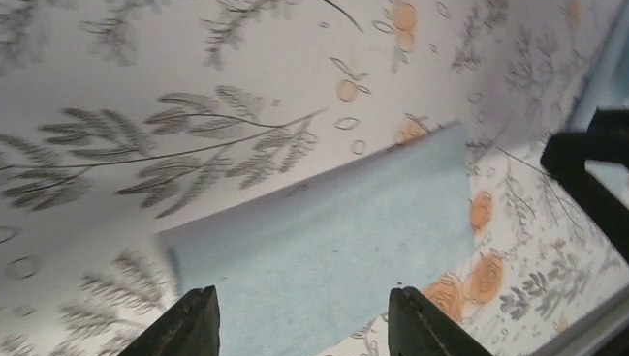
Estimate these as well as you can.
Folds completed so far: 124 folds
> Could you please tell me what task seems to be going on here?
Handling or folding a cloth.
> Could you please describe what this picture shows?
A blue-grey piece of cloth lies on a pale surface printed with leafy branches and orange shapes, with black gripper fingers at the bottom edge.
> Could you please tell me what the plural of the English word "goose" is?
The plural of "goose" is "geese".
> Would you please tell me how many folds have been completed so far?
So far, 124 folds have been completed.
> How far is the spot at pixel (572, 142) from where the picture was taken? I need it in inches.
6.3 in.
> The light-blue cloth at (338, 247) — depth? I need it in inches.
6.6 in.
